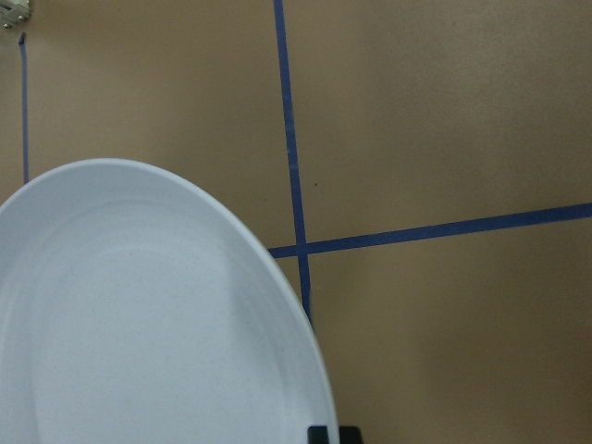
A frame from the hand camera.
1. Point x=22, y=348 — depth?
217 mm
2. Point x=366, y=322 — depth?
366 mm
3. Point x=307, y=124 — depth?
403 mm
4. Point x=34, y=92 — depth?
586 mm
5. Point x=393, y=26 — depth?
374 mm
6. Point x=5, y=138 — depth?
605 mm
